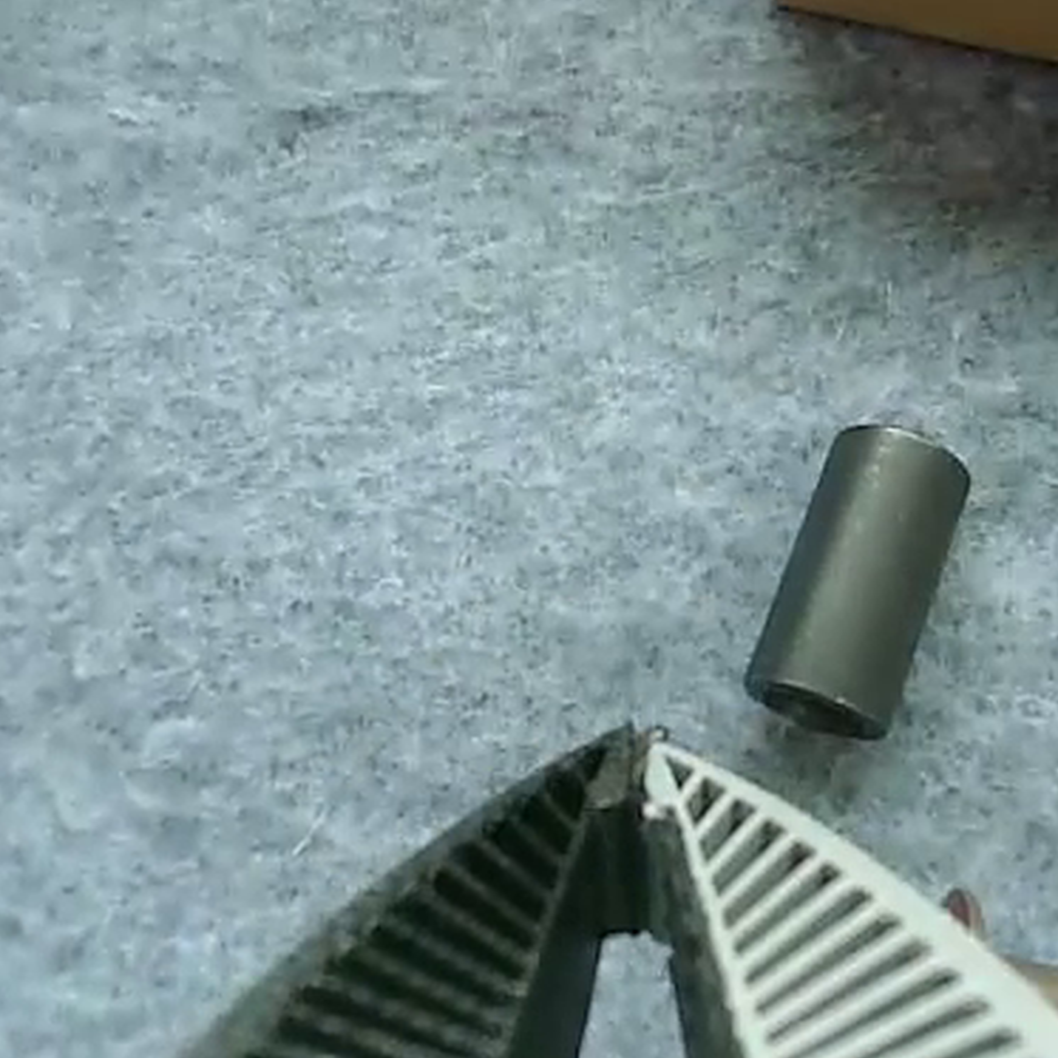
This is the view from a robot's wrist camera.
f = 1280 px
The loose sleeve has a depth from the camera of 146 millimeters.
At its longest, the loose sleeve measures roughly 36 millimeters.
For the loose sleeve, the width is 17 millimeters.
